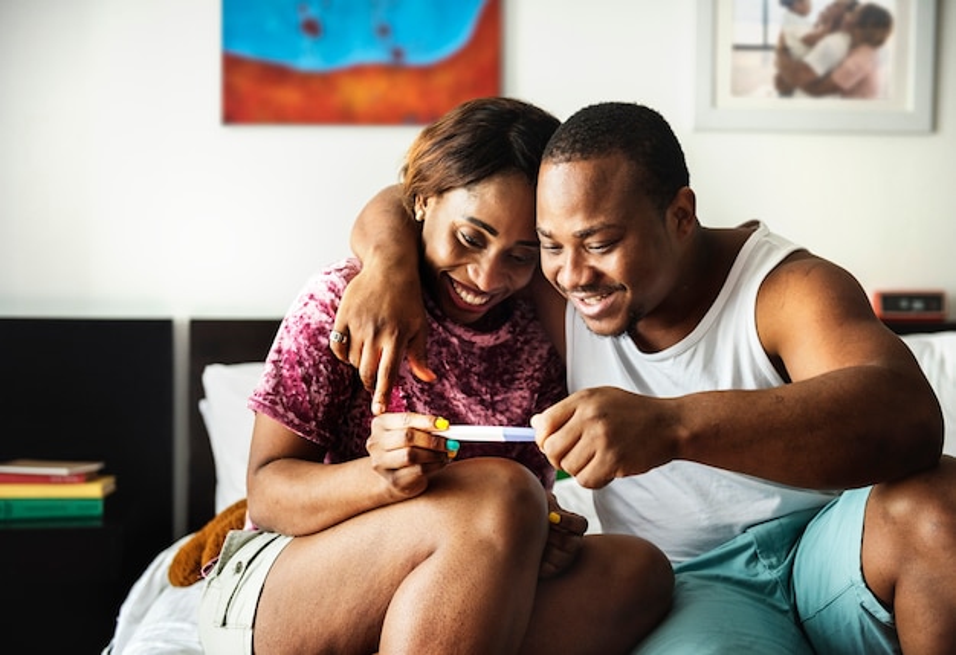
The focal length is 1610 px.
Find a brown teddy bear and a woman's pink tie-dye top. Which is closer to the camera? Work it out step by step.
Brown teddy bear: at (205, 545), depth ≈ 204.9 cm
Woman's pink tie-dye top: at (454, 358), depth ≈ 162.8 cm
Comparison: 162.8 < 204.9
Closer: woman's pink tie-dye top
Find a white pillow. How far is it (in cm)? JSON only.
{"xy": [229, 425], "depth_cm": 231.6}
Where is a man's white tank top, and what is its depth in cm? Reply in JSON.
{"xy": [678, 371], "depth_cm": 159.9}
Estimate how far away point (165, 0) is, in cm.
247.3
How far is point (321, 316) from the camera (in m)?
1.545
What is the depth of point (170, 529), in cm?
247.9
